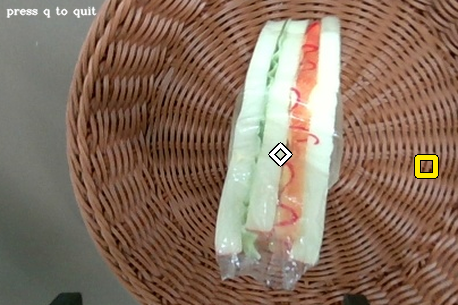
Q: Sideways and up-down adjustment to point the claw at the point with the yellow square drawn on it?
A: Right 5.1 in, up 1.1 in
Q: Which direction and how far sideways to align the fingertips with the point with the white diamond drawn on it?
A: Right 1.1 in
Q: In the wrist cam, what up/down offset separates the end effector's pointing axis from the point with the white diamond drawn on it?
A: Up 1.8 in
